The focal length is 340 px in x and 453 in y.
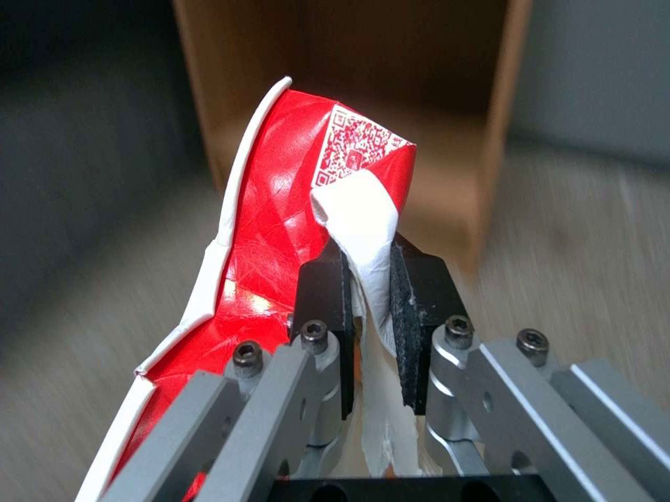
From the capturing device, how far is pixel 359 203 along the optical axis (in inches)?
4.92

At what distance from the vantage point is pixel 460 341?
0.083 m

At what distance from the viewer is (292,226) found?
14.8 centimetres

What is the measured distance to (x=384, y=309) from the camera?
11.8 cm

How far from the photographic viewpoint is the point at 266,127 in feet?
0.523

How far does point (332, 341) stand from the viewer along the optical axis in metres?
0.088

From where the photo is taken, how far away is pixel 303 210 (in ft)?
0.487

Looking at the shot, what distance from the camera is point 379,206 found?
124 millimetres
